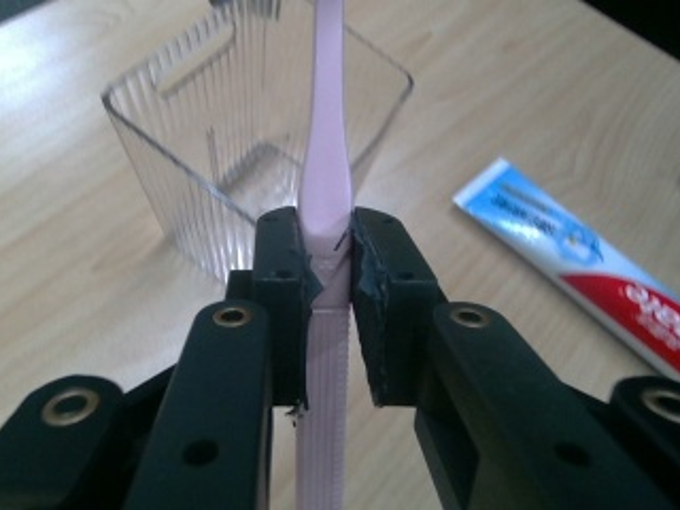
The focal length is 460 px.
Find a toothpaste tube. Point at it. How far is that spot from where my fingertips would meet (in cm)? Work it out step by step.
Where the fingertips would meet: pixel (336, 263), depth ≈ 11.2 cm
Toothpaste tube: pixel (659, 326), depth ≈ 25.9 cm
Ahead = object depth − fingertip depth = 25.9 − 11.2 = 14.7 cm
Right of the fingertips ≈ 19.6 cm
Down from the fingertips ≈ 3.8 cm
Distance = √(ahead² + right² + down²) = √(14.7² + 19.6² + 3.8²) = 24.8 cm
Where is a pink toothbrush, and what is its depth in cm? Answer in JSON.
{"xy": [324, 194], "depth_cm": 9.8}
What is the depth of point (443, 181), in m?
0.321
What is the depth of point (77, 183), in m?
0.291
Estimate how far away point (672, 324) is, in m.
0.257
